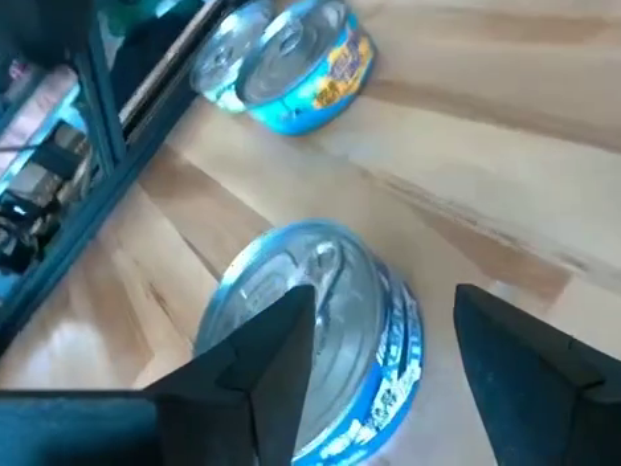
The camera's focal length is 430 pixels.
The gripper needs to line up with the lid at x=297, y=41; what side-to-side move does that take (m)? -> Seen from the wrist camera, the lid at x=297, y=41 is offset from the fingertips by 0.042 meters left.
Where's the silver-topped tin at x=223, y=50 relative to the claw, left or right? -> The side of the gripper that the silver-topped tin at x=223, y=50 is on is the left.
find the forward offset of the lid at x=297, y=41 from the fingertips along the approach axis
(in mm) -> Looking down the gripper's axis, the fingertips are behind the lid at x=297, y=41 by 178 millimeters.
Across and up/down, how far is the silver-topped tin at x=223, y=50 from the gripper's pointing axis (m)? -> The alignment correction needed for the silver-topped tin at x=223, y=50 in the gripper's own frame is 0.108 meters left and 0.074 meters up.
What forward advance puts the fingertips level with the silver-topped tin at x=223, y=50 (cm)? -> Along where the gripper points, the separation between its tips and the silver-topped tin at x=223, y=50 is 25.5 centimeters.
